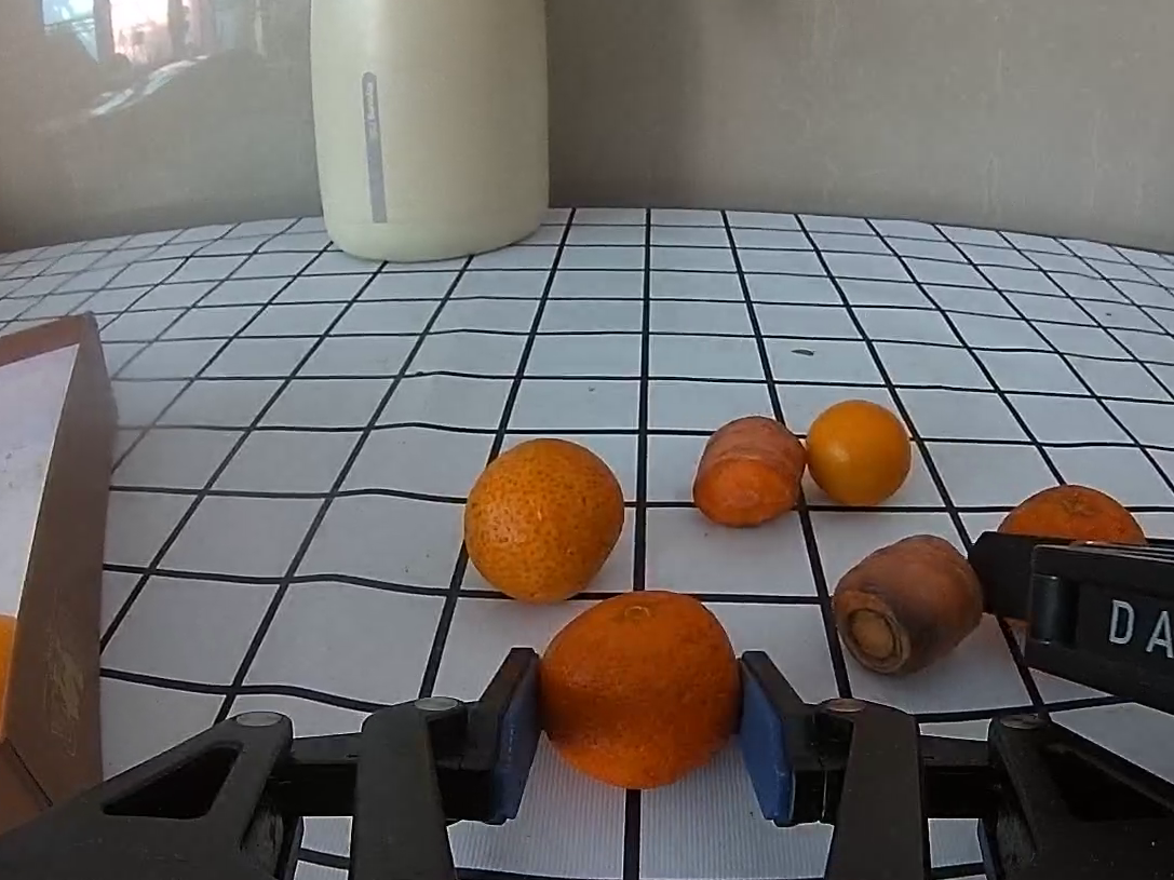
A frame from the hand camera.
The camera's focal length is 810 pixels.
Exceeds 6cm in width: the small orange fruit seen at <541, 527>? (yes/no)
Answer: No.
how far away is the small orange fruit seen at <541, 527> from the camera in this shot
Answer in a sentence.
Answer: The small orange fruit seen at <541, 527> appears at a camera distance of 18cm.
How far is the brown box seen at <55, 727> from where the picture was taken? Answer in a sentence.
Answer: The distance between the lens and the brown box seen at <55, 727> is 12cm.
